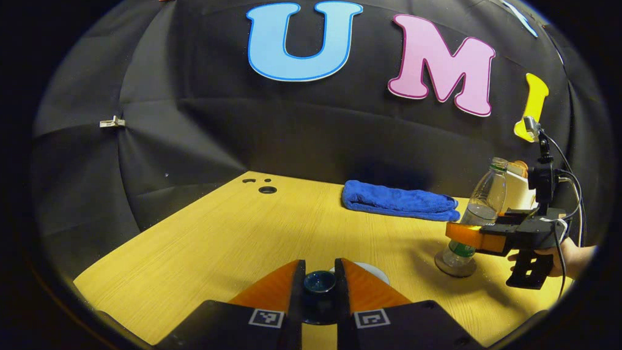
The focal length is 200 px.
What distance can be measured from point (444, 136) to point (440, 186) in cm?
19.6

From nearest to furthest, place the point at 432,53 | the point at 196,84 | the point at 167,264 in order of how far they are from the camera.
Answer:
1. the point at 167,264
2. the point at 432,53
3. the point at 196,84

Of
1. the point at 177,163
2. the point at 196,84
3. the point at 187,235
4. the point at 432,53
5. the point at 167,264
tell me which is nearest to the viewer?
the point at 167,264

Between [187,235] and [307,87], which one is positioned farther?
[307,87]

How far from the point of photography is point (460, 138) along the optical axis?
1.500 feet

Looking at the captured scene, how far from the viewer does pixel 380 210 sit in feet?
1.54

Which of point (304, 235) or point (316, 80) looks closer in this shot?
point (304, 235)

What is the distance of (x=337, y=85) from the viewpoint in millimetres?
471

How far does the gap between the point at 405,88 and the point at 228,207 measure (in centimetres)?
58.7

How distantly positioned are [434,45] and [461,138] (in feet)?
1.09

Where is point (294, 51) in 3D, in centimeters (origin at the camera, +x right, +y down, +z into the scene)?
(-4.8, -38.5, 43.0)

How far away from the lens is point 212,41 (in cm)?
43.0

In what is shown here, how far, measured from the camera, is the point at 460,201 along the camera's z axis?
0.52 m

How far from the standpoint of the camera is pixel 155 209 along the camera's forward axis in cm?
56.4

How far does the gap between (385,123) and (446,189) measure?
0.34 meters

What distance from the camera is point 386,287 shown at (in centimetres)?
8.4

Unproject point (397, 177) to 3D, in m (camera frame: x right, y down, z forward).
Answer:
(0.275, 0.009, 0.570)

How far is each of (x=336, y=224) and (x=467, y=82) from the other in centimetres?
59.3

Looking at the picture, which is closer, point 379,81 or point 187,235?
point 187,235

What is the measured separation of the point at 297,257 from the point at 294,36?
60.6cm

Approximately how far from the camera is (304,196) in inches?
21.78

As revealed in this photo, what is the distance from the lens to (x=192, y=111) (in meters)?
0.56

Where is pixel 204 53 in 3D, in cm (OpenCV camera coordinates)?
(-36.2, -45.8, 45.4)
